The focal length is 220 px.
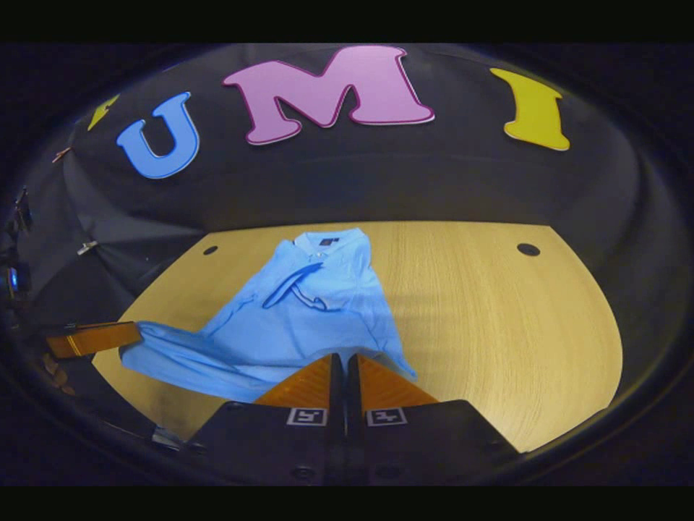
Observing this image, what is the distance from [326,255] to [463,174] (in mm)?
392

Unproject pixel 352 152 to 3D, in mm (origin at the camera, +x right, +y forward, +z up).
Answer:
(13, 424, 272)

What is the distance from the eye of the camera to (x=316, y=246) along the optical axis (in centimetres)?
53.4

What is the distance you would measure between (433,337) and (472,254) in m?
0.257

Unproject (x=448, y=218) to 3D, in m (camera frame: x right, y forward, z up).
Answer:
(0.281, 0.550, 0.136)

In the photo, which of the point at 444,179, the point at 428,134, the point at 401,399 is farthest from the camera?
the point at 444,179

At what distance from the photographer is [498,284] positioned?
34.2 cm

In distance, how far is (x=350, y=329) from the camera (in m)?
0.318

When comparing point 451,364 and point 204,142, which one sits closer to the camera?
point 451,364

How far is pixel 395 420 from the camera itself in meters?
0.059

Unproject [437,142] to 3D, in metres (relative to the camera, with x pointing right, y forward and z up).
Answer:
(0.189, 0.355, 0.284)

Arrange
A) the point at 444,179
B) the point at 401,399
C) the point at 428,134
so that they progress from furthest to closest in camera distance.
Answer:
1. the point at 444,179
2. the point at 428,134
3. the point at 401,399

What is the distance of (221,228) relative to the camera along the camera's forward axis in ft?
2.295

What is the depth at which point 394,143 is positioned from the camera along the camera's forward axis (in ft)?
1.264

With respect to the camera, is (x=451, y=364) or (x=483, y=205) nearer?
(x=451, y=364)

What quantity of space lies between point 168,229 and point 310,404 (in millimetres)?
924

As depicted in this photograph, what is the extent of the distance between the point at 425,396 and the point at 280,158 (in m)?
0.547

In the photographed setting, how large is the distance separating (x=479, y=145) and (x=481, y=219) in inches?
10.42

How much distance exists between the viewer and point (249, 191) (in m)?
0.551

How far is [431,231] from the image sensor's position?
53.3cm

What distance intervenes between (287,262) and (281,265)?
17mm

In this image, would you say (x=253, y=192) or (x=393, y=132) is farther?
(x=253, y=192)

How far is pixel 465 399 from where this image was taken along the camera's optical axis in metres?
0.189
